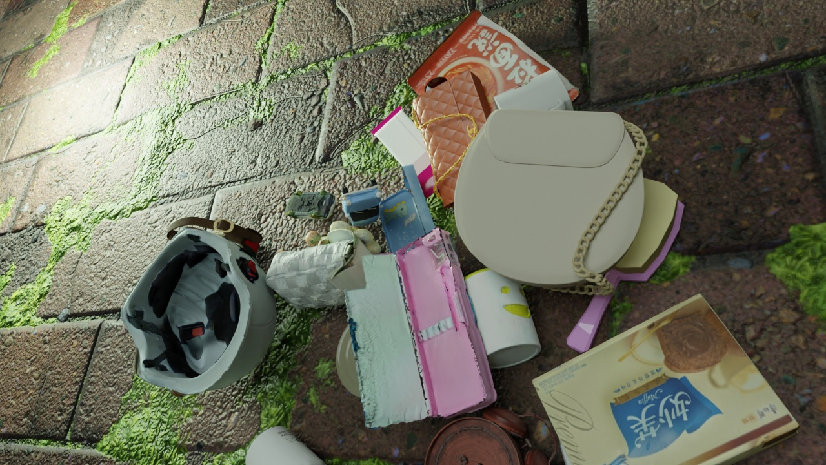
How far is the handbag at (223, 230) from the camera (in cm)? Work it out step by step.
Opposite edges: (170, 224), (260, 243)
Physical size: about 16.0 cm
Apparent size = sqrt((260 - 170)^2 + (243 - 224)^2) = 92 px
Focal length: about 590 px
Depth = focal length * physical size / apparent size = 590 * 16.0 / 92 = 102.6 cm
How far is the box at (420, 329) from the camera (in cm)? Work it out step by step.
Opposite edges: (408, 244), (451, 417)
Physical size: about 22.0 cm
Apparent size = sqrt((451 - 408)^2 + (417 - 244)^2) = 178 px
Depth = focal length * physical size / apparent size = 590 * 22.0 / 178 = 72.9 cm
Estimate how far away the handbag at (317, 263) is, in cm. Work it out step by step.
Opposite edges: (278, 294), (376, 241)
Physical size: about 17.0 cm
Apparent size = sqrt((376 - 278)^2 + (294 - 241)^2) = 111 px
Depth = focal length * physical size / apparent size = 590 * 17.0 / 111 = 90.4 cm
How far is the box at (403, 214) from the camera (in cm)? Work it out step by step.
Opposite edges: (402, 167), (423, 235)
Physical size: about 10.7 cm
Apparent size = sqrt((423 - 402)^2 + (235 - 167)^2) = 71 px
Depth = focal length * physical size / apparent size = 590 * 10.7 / 71 = 88.9 cm
